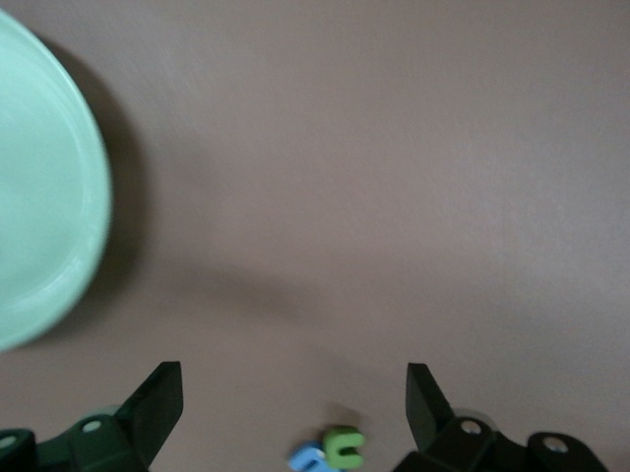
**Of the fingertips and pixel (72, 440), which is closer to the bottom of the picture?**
Pixel (72, 440) is nearer the bottom of the picture than the fingertips.

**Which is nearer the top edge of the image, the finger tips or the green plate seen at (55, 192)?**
The green plate seen at (55, 192) is nearer the top of the image than the finger tips.

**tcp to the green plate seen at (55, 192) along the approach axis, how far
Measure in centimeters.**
About 6.6 cm.

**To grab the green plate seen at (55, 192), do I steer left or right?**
I'd say left.

